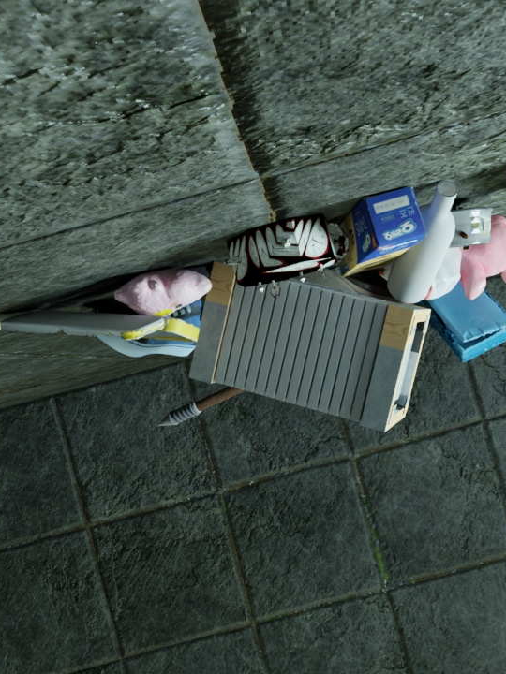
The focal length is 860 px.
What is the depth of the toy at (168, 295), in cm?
97.2
